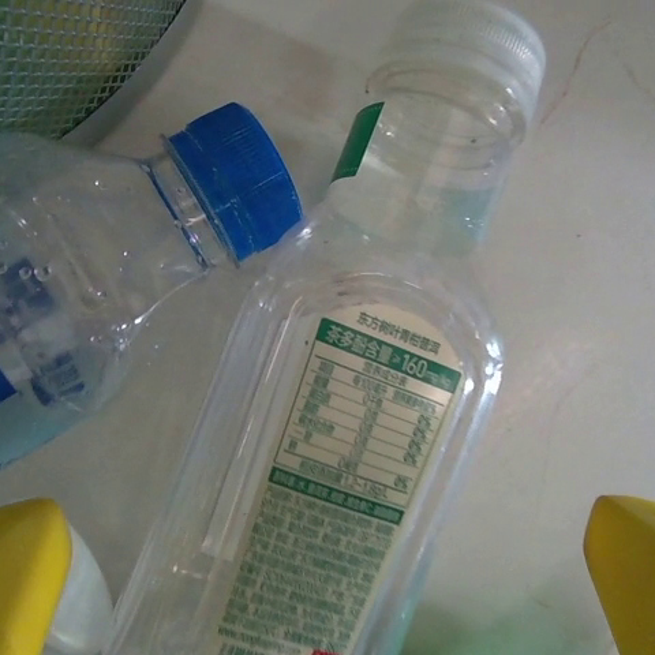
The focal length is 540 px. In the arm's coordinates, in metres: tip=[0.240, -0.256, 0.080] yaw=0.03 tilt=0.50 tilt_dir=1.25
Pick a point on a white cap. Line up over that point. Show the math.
White cap: at (460, 41)
Spot straight below the gripper: (322, 519)
Offset right in the image ≈ 0.035 m
Offset up in the image ≈ 0.098 m
Image right, in the arm's axes = (cos(yaw), sin(yaw)) = (cos(0.03), sin(0.03)) = (1.000, 0.030)
Image up, in the arm's axes = (-sin(yaw), cos(yaw)) = (-0.030, 1.000)
Move = offset right * image right + offset up * image up = 0.035 * (1.000, 0.030) + 0.098 * (-0.030, 1.000) = (0.032, 0.099) m
New position = tip + move = (0.240, -0.256) + (0.032, 0.099) = (0.272, -0.157) m
Distance to move = sqrt(0.032^2 + 0.099^2) = 0.104 m
Lined up before the move (within 0.02 m)? 0.104 >= 0.02, so no
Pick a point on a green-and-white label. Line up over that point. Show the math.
Green-and-white label: at (373, 450)
Spot straight below the gripper: (322, 519)
Offset right in the image ≈ 0.009 m
Offset up in the image ≈ 0.012 m
Image right, in the arm's axes = (cos(yaw), sin(yaw)) = (cos(0.03), sin(0.03)) = (1.000, 0.030)
Image up, in the arm's axes = (-sin(yaw), cos(yaw)) = (-0.030, 1.000)
Move = offset right * image right + offset up * image up = 0.009 * (1.000, 0.030) + 0.012 * (-0.030, 1.000) = (0.009, 0.012) m
New position = tip + move = (0.240, -0.256) + (0.009, 0.012) = (0.249, -0.244) m
Distance to move = sqrt(0.009^2 + 0.012^2) = 0.015 m
Lined up before the move (within 0.02 m)? 0.015 < 0.02, so yes
